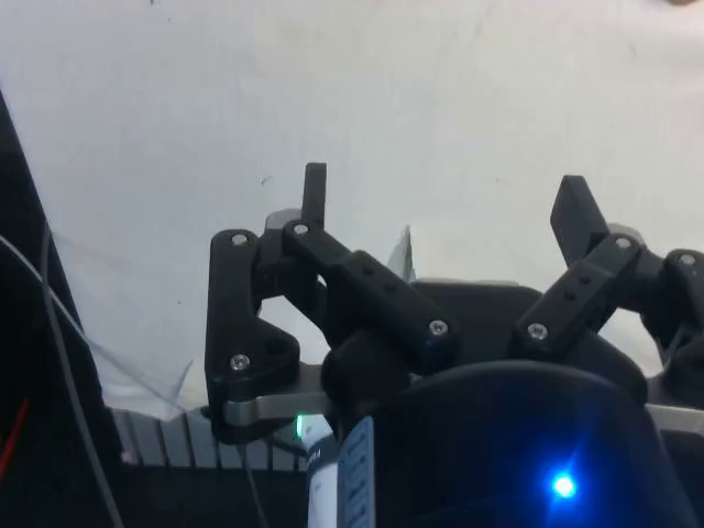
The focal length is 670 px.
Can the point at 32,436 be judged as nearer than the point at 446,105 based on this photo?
No

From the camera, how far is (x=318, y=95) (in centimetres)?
59.4

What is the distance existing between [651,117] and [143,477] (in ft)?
3.16

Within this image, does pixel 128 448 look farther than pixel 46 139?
Yes

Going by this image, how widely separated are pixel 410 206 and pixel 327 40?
0.20 metres

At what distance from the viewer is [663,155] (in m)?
0.64

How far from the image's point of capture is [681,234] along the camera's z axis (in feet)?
2.33

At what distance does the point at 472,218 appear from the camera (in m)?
0.69

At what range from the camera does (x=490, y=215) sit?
0.69 m

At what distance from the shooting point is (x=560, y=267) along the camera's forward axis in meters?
0.74

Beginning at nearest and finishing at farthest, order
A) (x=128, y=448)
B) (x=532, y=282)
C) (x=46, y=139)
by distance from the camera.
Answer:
(x=46, y=139) → (x=532, y=282) → (x=128, y=448)

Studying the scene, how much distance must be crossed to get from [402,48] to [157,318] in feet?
1.49

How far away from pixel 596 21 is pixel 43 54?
0.46m

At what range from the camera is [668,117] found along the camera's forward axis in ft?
2.00

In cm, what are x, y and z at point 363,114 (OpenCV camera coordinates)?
(0.9, -14.6, 60.8)

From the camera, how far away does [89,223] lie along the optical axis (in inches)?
28.12

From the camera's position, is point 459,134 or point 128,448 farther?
point 128,448

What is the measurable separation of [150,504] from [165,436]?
0.24 meters

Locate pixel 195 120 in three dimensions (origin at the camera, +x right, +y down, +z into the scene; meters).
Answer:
(-0.146, -0.143, 0.616)

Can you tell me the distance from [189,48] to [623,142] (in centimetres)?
39.9

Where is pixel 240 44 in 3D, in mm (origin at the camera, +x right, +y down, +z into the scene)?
(-95, -193, 561)

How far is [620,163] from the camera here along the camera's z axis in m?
0.64

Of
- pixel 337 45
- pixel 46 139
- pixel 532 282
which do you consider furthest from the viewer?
pixel 532 282
